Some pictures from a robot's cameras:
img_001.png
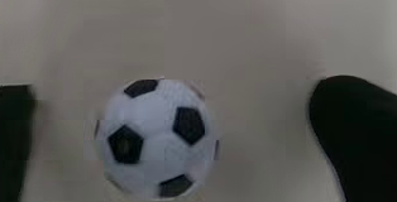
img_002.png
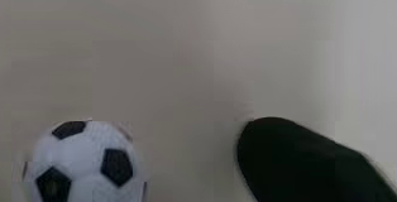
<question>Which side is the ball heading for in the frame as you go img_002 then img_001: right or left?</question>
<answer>right</answer>
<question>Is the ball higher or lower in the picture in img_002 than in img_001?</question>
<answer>lower</answer>
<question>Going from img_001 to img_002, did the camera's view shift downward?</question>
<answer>no</answer>
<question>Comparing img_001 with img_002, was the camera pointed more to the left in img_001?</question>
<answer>yes</answer>
